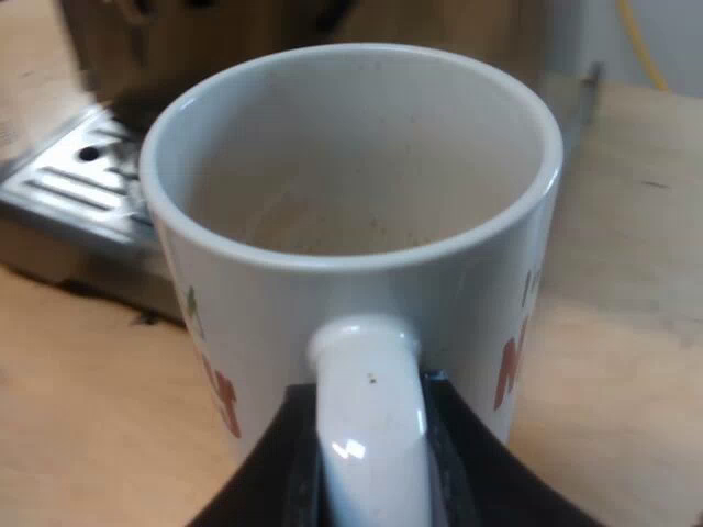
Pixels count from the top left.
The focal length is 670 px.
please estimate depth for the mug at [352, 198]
183mm
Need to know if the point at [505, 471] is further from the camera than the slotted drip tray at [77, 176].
no
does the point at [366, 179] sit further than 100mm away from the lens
yes
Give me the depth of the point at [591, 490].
330mm
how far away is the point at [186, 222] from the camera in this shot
116mm
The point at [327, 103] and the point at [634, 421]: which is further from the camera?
the point at [634, 421]
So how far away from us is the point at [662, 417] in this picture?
358mm
